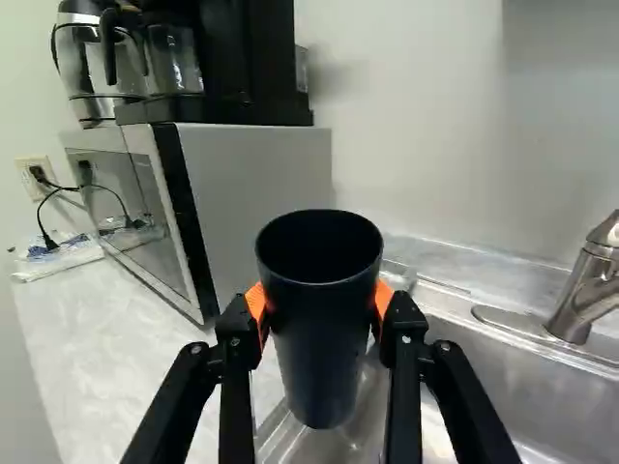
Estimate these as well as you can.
Operator: The spot at pixel (190, 354) nearer to the lens than the spot at pixel (158, 53)?
Robot: yes
Operator: What's the depth of the spot at pixel (511, 32) in this frame? A rough figure will do.
Robot: 36 centimeters
Operator: Compared with the spot at pixel (367, 178), is the spot at pixel (547, 115) farther from the camera?
Robot: no
Operator: distance the spot at pixel (511, 32) and the spot at pixel (547, 115)
A rough figure will do.
Robot: 15 centimeters
Operator: What's the depth to the spot at pixel (567, 255)? A rough figure will do.
Robot: 42 centimeters
